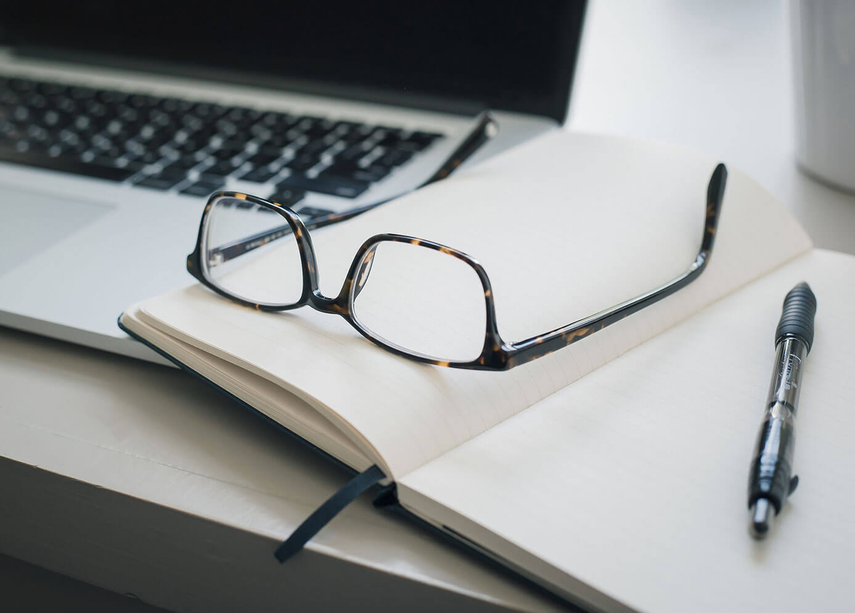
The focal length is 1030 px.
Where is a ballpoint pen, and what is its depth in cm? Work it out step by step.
Position in the image: (781, 413)
Edges: (758, 536), (802, 282)
Size in pixels = sqrt((802 - 758)^2 + (536 - 282)^2) = 258 px
Actual size ≈ 7.6 cm
Depth = focal length * actual size / size in pixels = 1030 * 7.6 / 258 = 30.3 cm
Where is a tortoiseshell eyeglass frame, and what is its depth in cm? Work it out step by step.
Position in the image: (490, 335)
Edges: (187, 267), (687, 283)
Size in pixels = sqrt((687 - 187)^2 + (283 - 267)^2) = 500 px
Actual size ≈ 16.2 cm
Depth = focal length * actual size / size in pixels = 1030 * 16.2 / 500 = 33.4 cm
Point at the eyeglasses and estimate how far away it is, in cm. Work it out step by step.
Position in the image: (392, 283)
Edges: (187, 258), (687, 283)
Size in pixels = sqrt((687 - 187)^2 + (283 - 258)^2) = 501 px
Actual size ≈ 16.7 cm
Depth = focal length * actual size / size in pixels = 1030 * 16.7 / 501 = 34.3 cm
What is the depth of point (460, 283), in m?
0.35
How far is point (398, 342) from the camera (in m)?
0.33
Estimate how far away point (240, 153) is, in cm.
51.7
